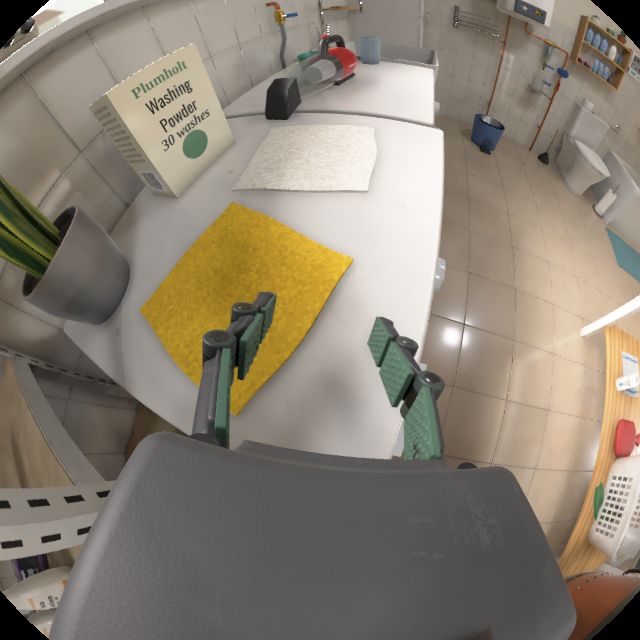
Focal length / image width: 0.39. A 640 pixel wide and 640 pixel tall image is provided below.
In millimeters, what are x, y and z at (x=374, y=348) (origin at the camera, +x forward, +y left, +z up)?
(176, -39, -20)

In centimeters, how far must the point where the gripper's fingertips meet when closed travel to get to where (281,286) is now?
10.7

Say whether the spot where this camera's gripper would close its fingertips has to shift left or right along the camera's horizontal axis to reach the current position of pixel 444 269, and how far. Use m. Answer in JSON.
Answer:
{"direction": "right", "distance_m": 0.162}

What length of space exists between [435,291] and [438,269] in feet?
0.109

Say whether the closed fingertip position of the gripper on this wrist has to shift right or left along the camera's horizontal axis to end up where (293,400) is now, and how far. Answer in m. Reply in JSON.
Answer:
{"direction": "left", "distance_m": 0.027}

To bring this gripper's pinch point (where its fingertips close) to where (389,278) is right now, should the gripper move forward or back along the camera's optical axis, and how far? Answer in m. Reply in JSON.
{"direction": "forward", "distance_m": 0.081}

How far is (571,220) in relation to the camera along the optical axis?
47.00 inches

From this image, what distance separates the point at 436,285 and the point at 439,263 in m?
0.030

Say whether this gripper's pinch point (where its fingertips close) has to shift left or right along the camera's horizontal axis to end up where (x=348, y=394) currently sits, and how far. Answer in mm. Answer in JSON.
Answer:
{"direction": "right", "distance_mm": 22}

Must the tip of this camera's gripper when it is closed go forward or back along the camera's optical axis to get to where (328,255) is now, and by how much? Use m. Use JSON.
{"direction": "forward", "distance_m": 0.093}

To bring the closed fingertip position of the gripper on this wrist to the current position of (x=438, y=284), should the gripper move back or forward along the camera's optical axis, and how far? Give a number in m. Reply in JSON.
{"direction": "forward", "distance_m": 0.138}

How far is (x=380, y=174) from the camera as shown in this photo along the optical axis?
1.015ft

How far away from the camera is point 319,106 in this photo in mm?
418

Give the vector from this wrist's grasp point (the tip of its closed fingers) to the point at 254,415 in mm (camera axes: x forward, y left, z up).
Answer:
(50, 64, -82)

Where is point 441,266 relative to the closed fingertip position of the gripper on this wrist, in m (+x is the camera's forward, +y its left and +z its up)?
(0.132, -0.158, 0.078)

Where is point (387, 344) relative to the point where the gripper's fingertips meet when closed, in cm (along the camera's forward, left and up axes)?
(-1.2, -4.0, -0.8)

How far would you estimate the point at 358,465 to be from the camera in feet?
0.163

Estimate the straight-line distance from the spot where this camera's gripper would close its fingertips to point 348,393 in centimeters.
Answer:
7.8

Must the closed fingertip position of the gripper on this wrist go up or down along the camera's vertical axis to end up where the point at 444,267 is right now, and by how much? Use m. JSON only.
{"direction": "up", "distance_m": 0.077}
